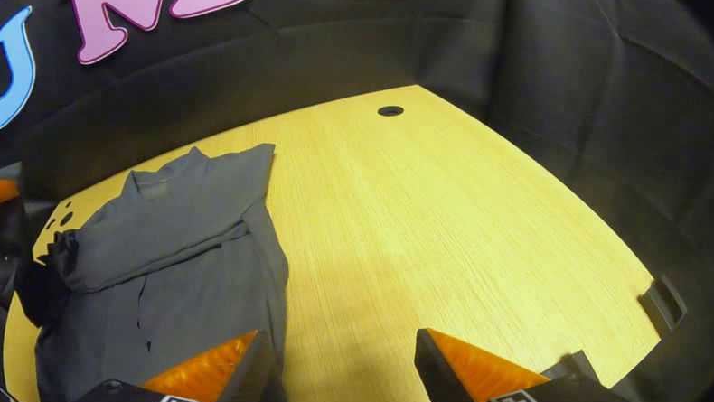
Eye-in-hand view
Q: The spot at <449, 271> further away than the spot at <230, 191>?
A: no
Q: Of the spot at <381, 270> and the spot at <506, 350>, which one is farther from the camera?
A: the spot at <381, 270>
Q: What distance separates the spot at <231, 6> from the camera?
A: 14.7 inches
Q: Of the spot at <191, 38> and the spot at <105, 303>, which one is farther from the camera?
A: the spot at <191, 38>
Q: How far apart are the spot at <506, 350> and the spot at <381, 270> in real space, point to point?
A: 6.2 inches
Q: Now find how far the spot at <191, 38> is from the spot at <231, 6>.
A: 4.0 inches
